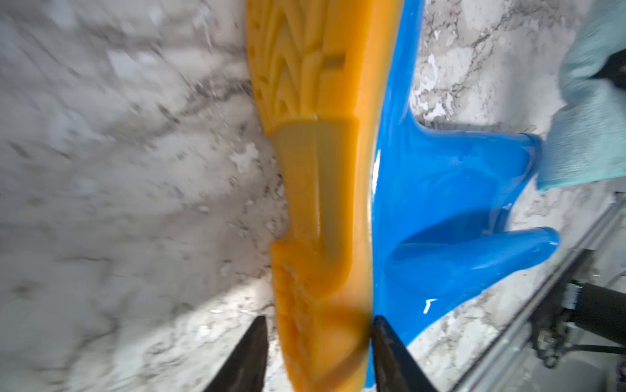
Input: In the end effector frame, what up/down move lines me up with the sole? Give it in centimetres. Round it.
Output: up by 10 cm
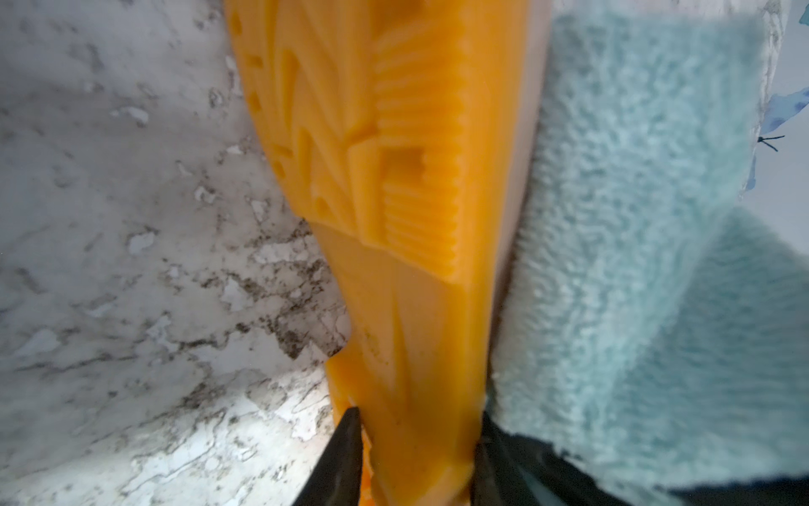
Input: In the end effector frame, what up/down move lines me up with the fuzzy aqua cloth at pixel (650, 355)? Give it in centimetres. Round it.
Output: up by 4 cm
